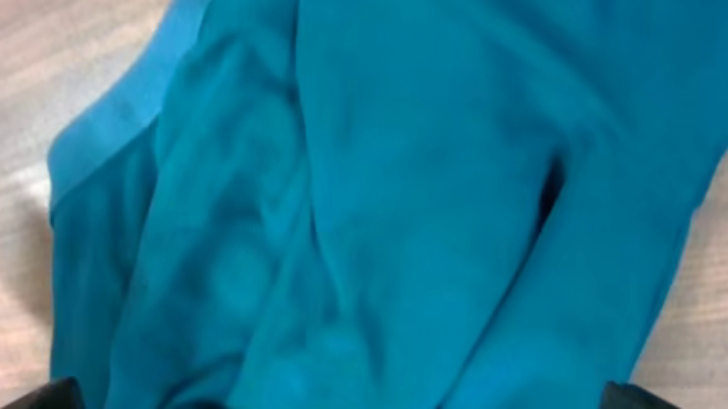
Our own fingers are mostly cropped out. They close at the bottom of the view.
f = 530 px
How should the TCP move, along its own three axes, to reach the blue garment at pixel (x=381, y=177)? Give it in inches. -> right: 0.5; down: 0.9; forward: 6.8
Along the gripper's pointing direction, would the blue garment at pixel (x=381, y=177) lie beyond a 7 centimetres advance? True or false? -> True
